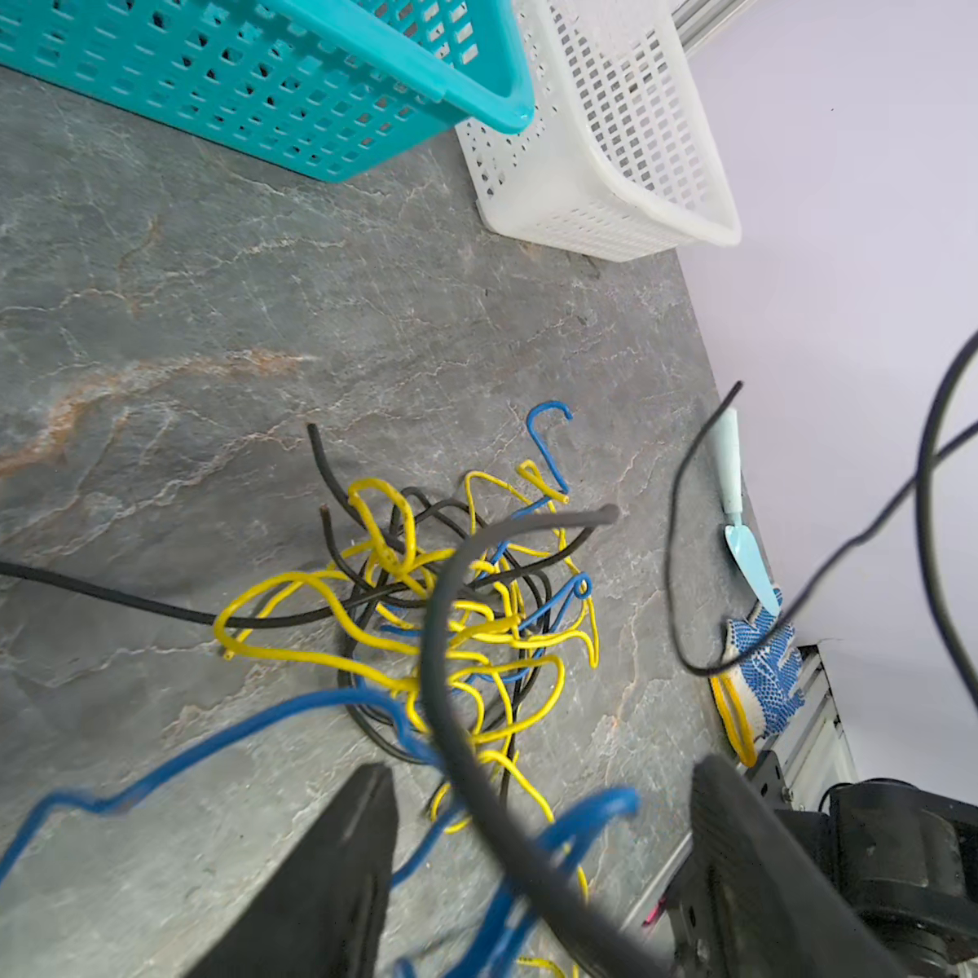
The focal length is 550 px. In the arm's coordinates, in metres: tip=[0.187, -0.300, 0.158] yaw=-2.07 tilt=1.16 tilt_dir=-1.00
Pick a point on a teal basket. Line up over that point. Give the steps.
Teal basket: pixel (320, 86)
Where the gripper would land: (205, 793)
Offset right in the picture ≈ -0.040 m (as if seen from straight overhead; perspective puts the point's pixel right of the landing spot)
Offset up in the picture ≈ 0.222 m
Picture right, in the arm's axes = (cos(yaw), sin(yaw)) = (cos(-2.07), sin(-2.07)) = (-0.479, -0.878)
Picture up, in the arm's axes = (-sin(yaw), cos(yaw)) = (0.878, -0.479)
Move = offset right × picture right + offset up × picture up = -0.040 × (-0.479, -0.878) + 0.222 × (0.878, -0.479) = (0.214, -0.071) m
New position = tip + move = (0.187, -0.300) + (0.214, -0.071) = (0.401, -0.371) m
Length of the move = √(0.214² + (-0.071)²) = 0.225 m
Lined up before moving (within 0.02 m)? 0.225 ≥ 0.02, so no
